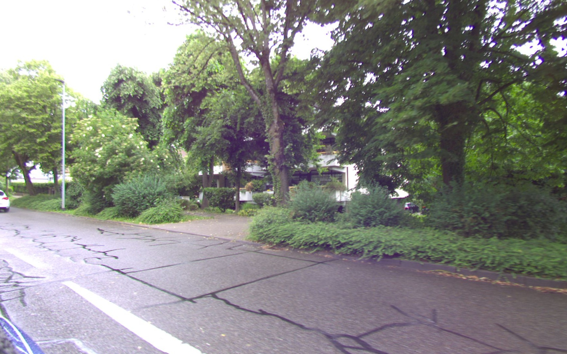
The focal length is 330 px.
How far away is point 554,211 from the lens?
21.7ft

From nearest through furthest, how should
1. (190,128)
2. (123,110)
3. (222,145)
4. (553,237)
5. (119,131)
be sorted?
(553,237) → (222,145) → (119,131) → (190,128) → (123,110)

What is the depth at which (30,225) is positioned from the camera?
13.6 metres

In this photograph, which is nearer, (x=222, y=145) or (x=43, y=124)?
(x=222, y=145)

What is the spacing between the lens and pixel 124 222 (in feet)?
49.3

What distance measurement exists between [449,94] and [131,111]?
80.6 feet

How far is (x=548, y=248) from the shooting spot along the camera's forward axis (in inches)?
226

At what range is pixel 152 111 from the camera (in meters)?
25.9

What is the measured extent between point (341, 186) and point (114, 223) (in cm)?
1648

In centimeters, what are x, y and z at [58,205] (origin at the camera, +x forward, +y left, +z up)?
(2268, 1579, -194)

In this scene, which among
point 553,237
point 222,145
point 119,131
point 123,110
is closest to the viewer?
point 553,237

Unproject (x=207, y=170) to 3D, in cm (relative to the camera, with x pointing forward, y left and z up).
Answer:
(2058, 483, 41)

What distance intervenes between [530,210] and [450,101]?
9.70 feet

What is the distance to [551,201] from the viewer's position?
674 centimetres

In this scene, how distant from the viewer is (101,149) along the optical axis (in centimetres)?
1610

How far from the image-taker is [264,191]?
33.4 metres

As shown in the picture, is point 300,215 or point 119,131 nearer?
point 300,215

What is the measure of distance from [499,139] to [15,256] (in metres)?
19.3

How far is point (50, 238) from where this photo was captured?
982cm

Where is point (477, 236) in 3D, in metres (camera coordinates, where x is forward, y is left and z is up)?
(6.72, -4.01, -1.21)

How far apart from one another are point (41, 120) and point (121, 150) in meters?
11.5

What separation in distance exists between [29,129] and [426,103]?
2633 centimetres

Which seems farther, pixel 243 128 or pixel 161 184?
pixel 243 128
